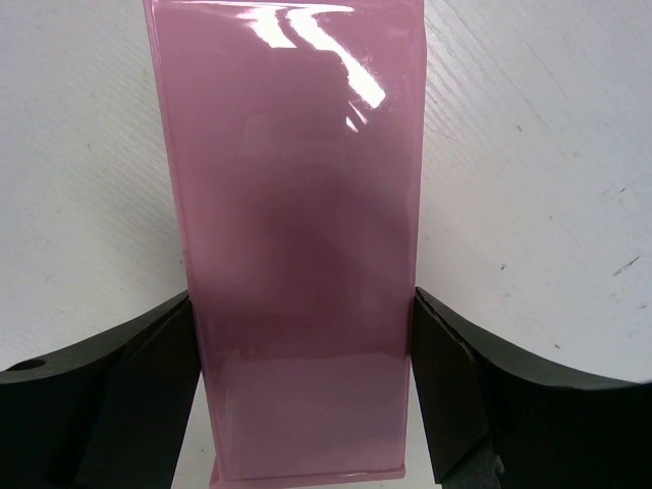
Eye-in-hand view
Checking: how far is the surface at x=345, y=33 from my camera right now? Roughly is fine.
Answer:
10 centimetres
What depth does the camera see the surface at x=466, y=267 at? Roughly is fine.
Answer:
20 centimetres
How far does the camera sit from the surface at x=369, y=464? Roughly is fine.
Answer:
15 centimetres
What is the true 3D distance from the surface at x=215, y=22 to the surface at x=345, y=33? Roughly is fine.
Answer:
3 centimetres
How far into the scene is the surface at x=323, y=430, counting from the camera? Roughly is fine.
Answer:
14 centimetres
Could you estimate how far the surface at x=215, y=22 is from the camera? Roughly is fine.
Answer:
10 centimetres
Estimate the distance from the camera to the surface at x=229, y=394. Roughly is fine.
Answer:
13 centimetres
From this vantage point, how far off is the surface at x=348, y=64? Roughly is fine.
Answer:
10 centimetres
